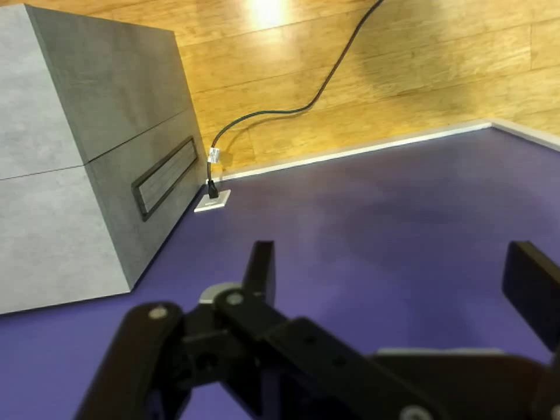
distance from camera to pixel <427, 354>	0.096 meters
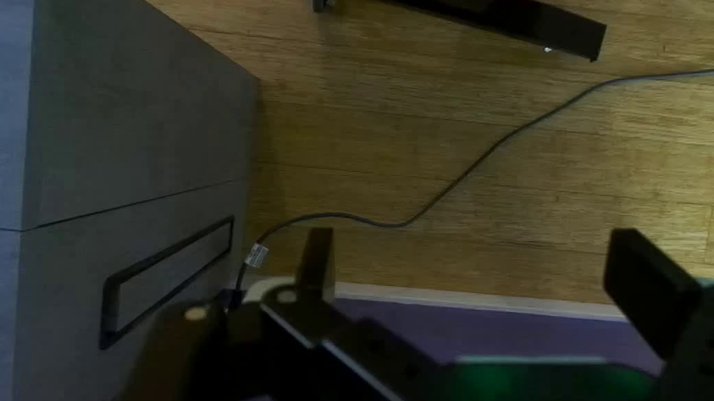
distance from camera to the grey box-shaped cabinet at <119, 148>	0.541 meters
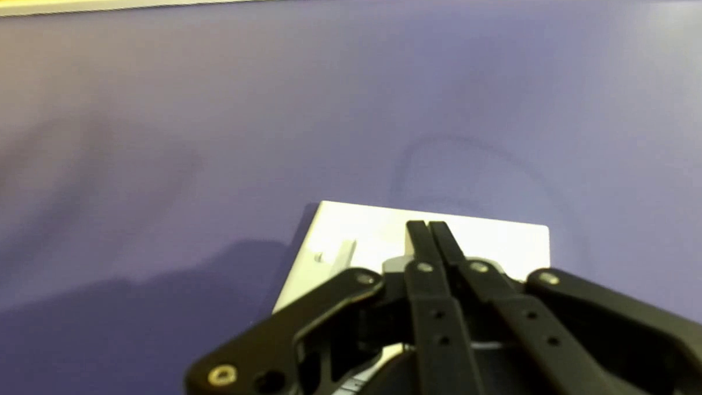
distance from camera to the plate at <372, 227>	0.233 meters
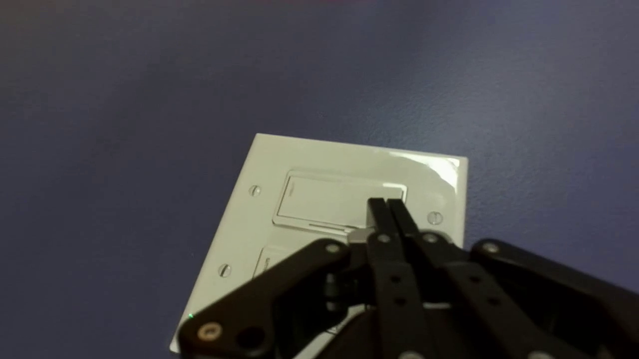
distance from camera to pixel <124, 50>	0.303 meters
